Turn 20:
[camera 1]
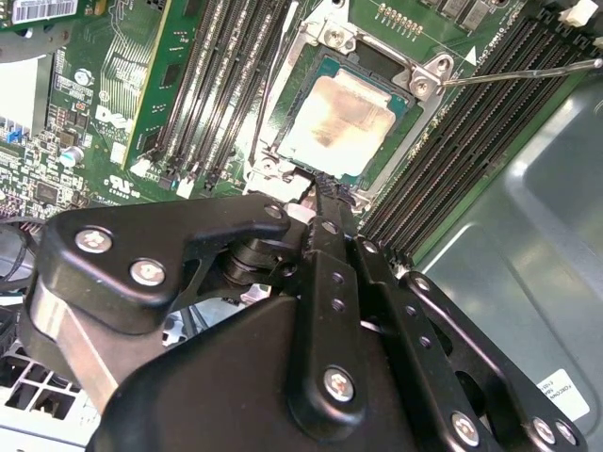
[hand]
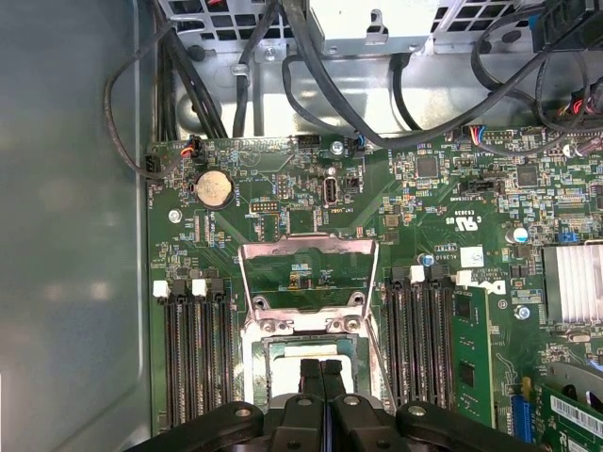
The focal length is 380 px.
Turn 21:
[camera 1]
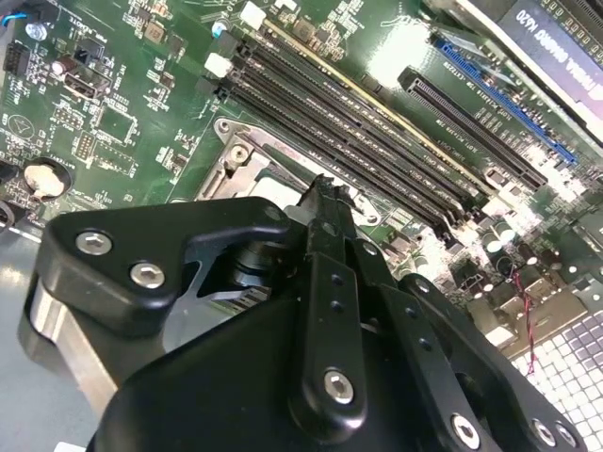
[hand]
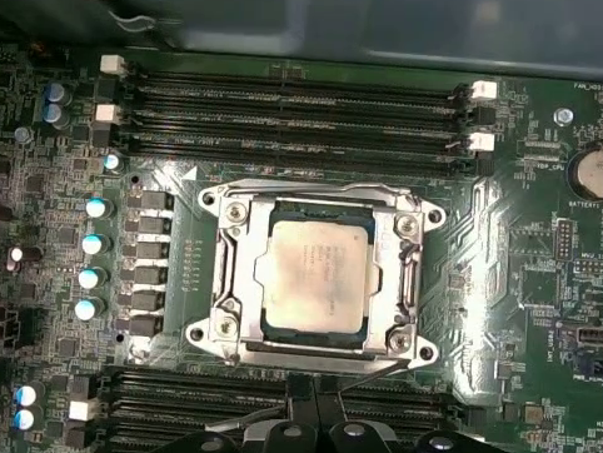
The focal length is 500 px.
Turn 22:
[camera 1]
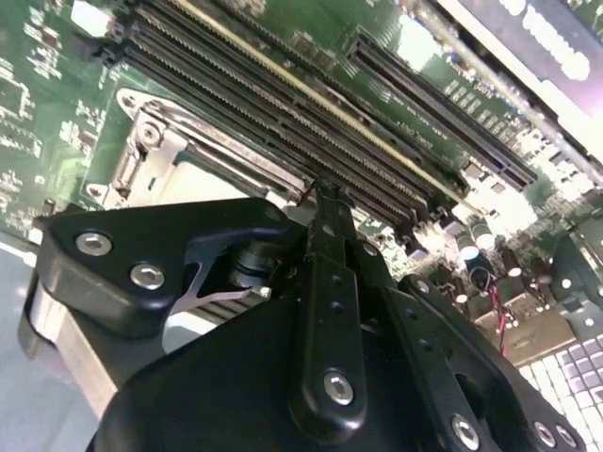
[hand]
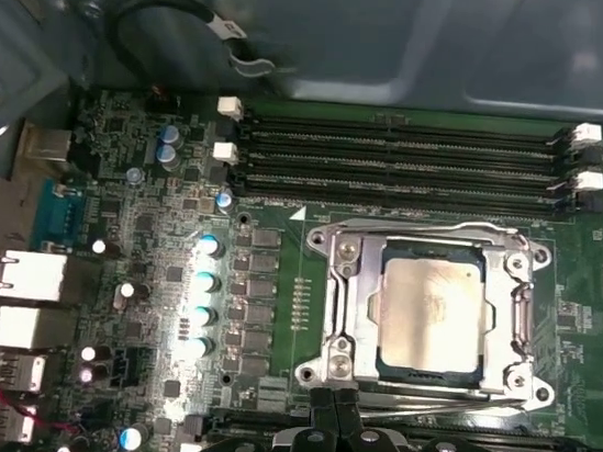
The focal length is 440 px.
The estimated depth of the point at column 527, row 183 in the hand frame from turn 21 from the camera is 21.0 cm.
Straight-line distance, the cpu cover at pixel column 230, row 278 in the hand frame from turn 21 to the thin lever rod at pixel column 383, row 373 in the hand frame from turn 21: 7.3 cm.
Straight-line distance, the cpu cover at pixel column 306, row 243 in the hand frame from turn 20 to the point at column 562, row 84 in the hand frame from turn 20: 18.6 cm.
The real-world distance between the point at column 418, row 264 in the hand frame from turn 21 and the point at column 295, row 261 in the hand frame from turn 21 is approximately 4.9 cm.
